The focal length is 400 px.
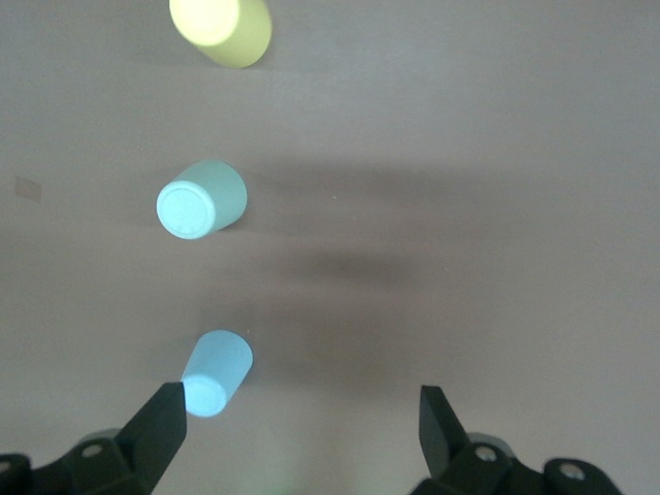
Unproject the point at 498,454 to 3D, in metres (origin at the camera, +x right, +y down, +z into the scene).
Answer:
(0.044, 0.054, 0.104)

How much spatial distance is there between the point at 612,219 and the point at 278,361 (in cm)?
42.2

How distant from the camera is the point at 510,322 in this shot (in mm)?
478

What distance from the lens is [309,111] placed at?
41.3 centimetres

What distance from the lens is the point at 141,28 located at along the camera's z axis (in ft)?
1.298

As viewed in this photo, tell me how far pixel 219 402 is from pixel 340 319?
166 millimetres

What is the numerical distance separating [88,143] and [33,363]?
12.52 inches

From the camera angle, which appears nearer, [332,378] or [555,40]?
[555,40]

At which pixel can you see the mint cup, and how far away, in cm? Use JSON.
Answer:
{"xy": [202, 198], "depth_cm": 36.0}

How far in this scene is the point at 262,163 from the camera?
433mm

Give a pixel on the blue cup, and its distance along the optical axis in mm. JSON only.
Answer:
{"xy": [217, 372], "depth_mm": 441}

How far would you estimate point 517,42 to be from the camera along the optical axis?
0.382 meters

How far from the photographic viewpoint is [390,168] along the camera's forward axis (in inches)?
16.82

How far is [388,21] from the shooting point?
383 mm

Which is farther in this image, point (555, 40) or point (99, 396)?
point (99, 396)

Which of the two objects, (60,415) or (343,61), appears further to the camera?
(60,415)

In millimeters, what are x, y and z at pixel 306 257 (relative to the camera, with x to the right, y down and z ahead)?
(-30, 9, 464)

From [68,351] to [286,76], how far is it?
0.451m

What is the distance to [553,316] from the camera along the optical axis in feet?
1.550
